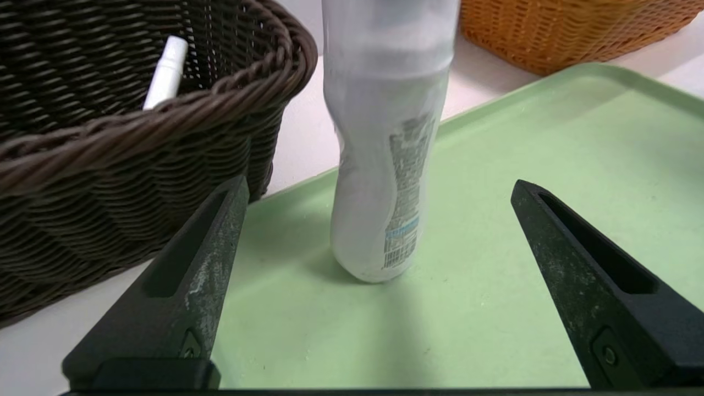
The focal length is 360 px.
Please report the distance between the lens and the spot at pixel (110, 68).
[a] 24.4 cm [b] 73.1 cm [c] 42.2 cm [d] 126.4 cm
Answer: a
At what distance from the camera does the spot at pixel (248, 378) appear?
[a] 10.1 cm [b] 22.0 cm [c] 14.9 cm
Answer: c
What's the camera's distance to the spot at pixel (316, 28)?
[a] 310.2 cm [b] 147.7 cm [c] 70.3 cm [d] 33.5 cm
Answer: d
